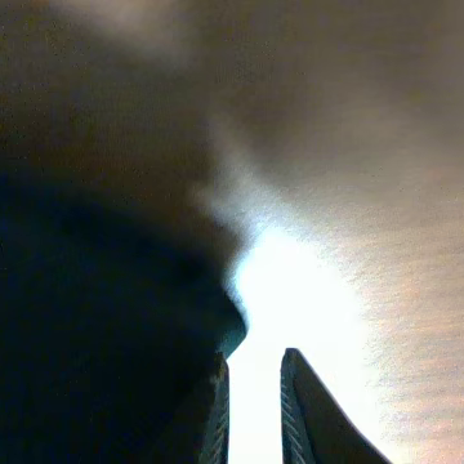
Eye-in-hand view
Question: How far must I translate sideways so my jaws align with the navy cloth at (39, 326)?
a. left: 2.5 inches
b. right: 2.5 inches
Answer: a

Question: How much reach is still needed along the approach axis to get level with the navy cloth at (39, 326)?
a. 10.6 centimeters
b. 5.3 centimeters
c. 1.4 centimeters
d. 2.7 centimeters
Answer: d

